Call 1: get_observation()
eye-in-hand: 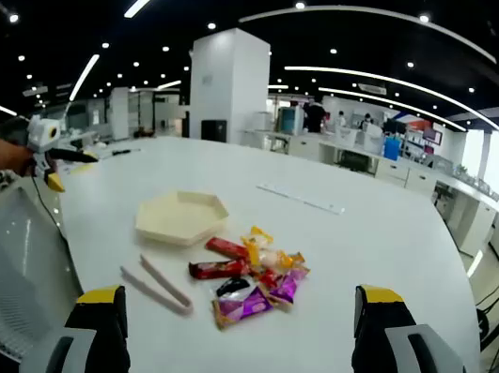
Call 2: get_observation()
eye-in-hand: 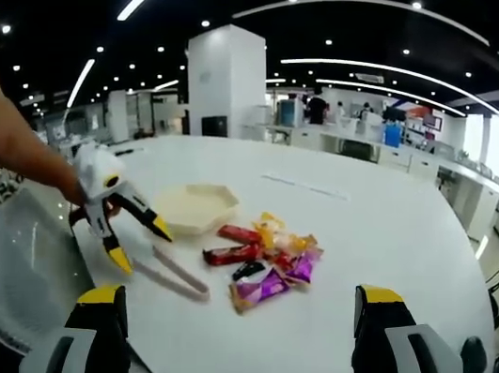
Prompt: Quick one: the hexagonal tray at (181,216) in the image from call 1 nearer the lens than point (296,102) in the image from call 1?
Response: Yes

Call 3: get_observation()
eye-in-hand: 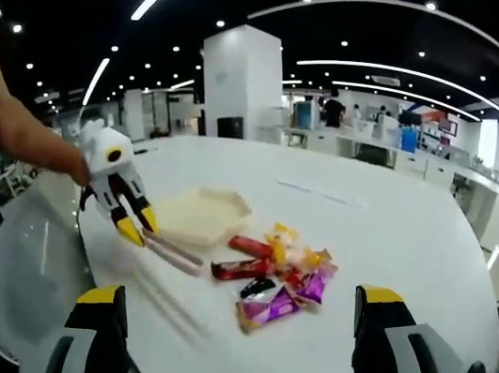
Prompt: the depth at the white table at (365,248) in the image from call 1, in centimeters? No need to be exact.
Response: 38 cm

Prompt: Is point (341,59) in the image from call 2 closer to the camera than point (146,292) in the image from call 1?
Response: No

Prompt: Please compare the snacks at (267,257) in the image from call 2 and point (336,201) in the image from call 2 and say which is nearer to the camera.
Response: The snacks at (267,257) in the image from call 2

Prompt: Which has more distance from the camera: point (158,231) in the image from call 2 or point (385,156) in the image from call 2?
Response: Point (385,156) in the image from call 2

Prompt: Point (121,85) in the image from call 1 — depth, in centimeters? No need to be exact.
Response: 476 cm

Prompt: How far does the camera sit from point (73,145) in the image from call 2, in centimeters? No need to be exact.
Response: 362 cm

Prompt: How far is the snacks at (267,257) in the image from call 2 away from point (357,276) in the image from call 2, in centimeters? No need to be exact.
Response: 15 cm

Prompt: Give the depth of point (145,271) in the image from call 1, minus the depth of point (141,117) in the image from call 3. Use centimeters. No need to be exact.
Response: -497 cm

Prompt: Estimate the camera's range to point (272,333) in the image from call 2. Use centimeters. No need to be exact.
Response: 18 cm

